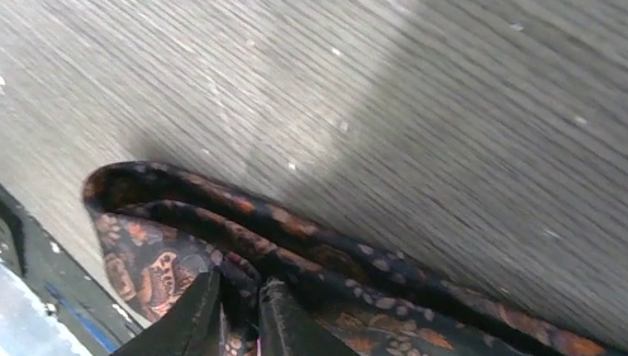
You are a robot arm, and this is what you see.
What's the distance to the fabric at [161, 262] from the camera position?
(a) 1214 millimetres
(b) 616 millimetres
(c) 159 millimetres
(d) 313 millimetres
(c)

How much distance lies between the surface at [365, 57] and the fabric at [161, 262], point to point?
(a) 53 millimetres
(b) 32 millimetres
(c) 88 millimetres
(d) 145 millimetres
(c)

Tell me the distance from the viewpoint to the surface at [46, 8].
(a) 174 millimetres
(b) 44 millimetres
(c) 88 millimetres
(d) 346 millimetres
(a)

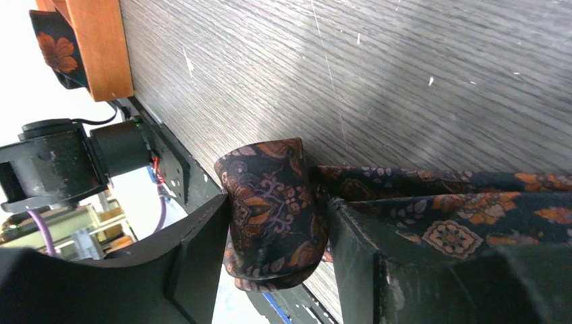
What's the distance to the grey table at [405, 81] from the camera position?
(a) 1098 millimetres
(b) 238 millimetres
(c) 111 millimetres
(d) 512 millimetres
(c)

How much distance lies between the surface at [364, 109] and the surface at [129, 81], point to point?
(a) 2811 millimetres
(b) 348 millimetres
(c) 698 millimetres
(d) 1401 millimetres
(b)

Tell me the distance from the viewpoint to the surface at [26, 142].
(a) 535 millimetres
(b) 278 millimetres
(b)

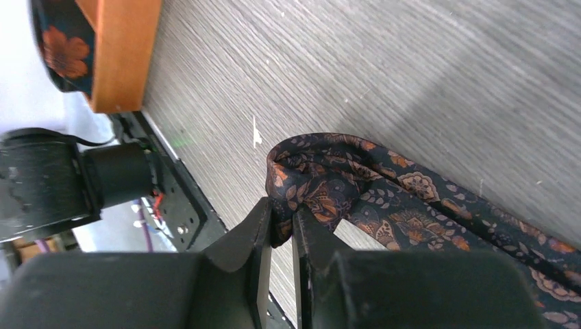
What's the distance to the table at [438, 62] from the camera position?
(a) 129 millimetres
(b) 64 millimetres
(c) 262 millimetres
(a)

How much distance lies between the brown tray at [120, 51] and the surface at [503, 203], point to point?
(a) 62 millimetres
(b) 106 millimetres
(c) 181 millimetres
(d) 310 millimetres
(d)

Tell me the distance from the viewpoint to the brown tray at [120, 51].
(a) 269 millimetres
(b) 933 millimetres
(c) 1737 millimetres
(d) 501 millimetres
(a)

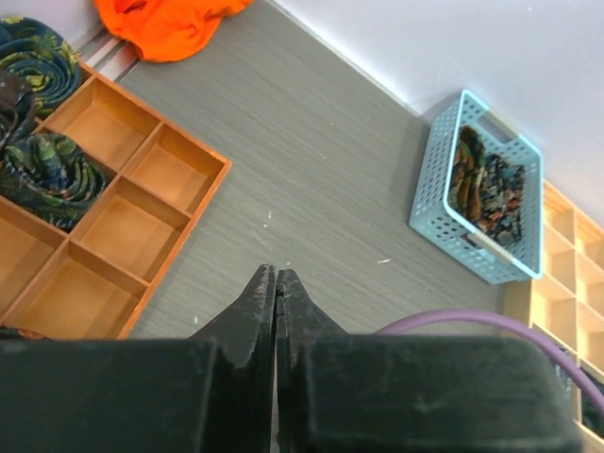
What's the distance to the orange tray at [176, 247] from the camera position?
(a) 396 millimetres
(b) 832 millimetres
(a)

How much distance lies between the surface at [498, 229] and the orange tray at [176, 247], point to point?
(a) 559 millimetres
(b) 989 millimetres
(a)

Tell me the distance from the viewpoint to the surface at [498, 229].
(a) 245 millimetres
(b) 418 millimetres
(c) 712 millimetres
(c)

